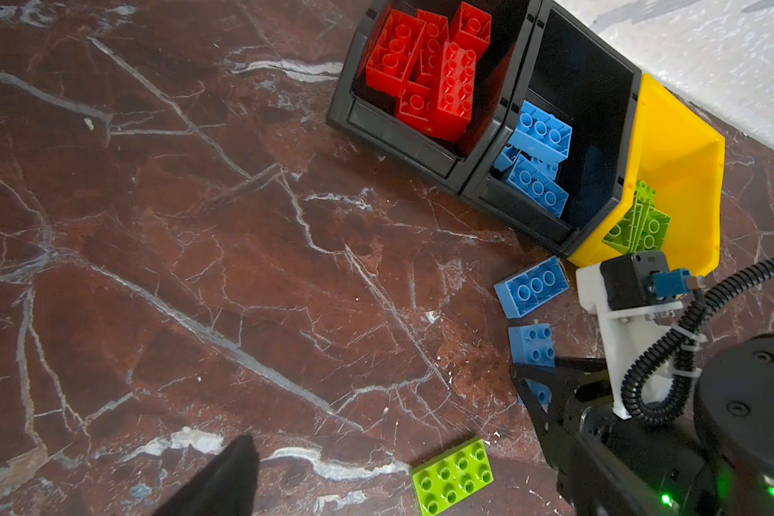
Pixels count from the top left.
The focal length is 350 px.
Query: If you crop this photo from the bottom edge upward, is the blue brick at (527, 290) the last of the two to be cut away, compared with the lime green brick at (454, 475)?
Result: yes
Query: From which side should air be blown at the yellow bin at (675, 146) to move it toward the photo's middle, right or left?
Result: right
